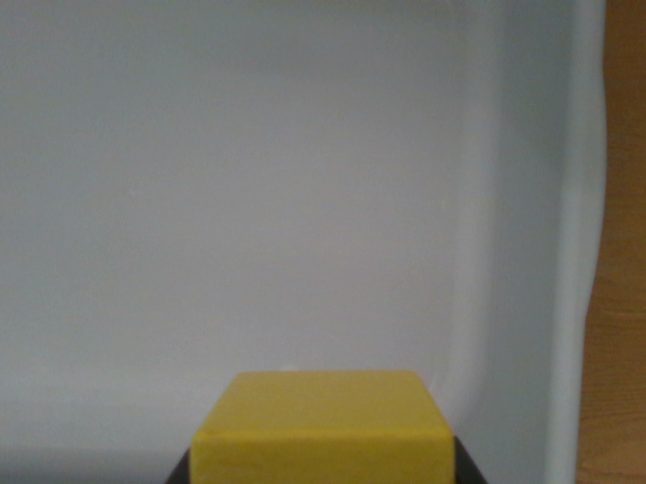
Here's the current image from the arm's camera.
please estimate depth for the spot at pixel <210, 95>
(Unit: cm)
44.7 centimetres
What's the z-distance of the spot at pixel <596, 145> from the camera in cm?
42.9 centimetres
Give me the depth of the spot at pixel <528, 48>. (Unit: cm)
43.8 centimetres
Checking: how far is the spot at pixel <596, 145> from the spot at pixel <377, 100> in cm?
15.5 centimetres
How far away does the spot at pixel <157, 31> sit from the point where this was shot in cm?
44.4 centimetres
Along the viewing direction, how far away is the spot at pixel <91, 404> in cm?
46.8 centimetres
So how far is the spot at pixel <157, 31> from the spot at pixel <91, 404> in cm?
27.9 centimetres
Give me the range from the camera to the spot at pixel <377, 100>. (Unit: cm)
44.5 centimetres
